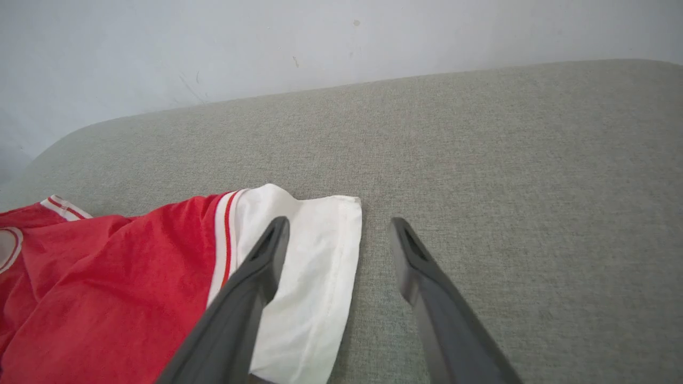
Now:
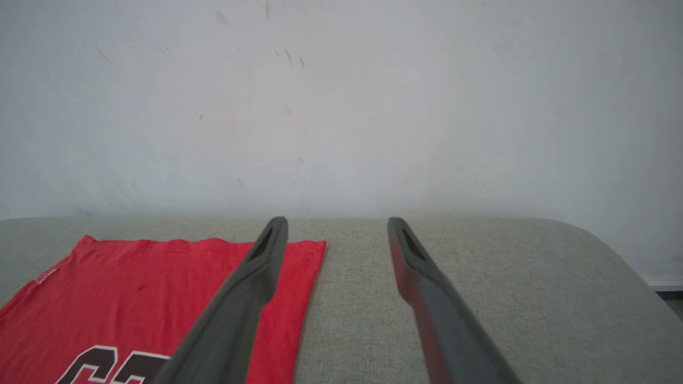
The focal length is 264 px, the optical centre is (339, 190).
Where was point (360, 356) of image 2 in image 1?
[442, 138]
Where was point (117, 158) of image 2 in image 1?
[181, 47]
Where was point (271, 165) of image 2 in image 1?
[326, 30]
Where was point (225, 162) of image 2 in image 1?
[280, 34]
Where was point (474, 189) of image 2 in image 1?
[544, 31]
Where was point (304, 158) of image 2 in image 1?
[360, 15]
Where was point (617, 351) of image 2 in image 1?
out of view
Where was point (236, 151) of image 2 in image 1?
[290, 17]
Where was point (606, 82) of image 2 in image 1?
out of view
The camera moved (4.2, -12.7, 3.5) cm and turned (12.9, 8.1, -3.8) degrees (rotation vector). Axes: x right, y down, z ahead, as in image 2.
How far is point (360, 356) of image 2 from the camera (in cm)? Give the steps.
Match in image 1: (442, 138)
Lens distortion: small
With the camera's turn undone = (442, 138) rotated by (-12.9, -8.1, 3.8) degrees = (401, 204)
Shift in y = 204 - 356 = -152 px
Pixels from centre = 204 - 190 = 14 px
Depth = (focal length * move down - pixels from centre * move ahead) / shift = (264 * (-12.7) - 14 * 3.5) / (-152) = (-3352.8 - 49) / (-152) = -3401.8 / (-152) = 22.4 cm
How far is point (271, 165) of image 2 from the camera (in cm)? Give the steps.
Match in image 1: (326, 30)
Lens distortion: small
With the camera's turn undone = (326, 30) rotated by (-12.9, -8.1, 3.8) degrees = (299, 99)
Shift in y = 99 - 165 = -66 px
Pixels from centre = 99 - 190 = -91 px
Depth = (focal length * move down - pixels from centre * move ahead) / shift = (264 * (-12.7) - (-91) * 3.5) / (-66) = (-3352.8 - (-318.5)) / (-66) = -3034.3 / (-66) = 46.0 cm
